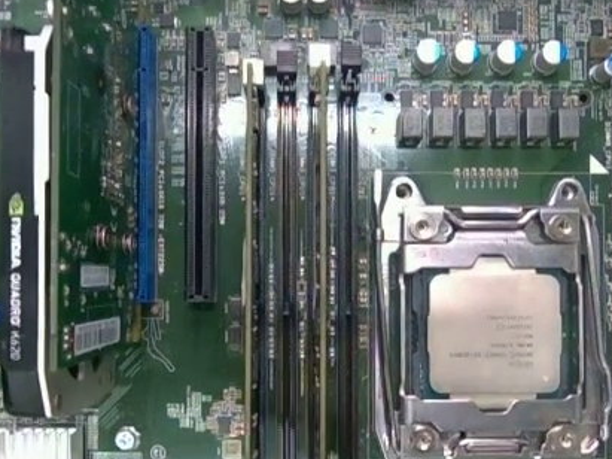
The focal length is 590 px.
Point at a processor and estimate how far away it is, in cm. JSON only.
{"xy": [495, 336], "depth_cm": 19.1}
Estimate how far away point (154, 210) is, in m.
0.199
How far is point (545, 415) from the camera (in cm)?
19.1
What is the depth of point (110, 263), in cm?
16.2
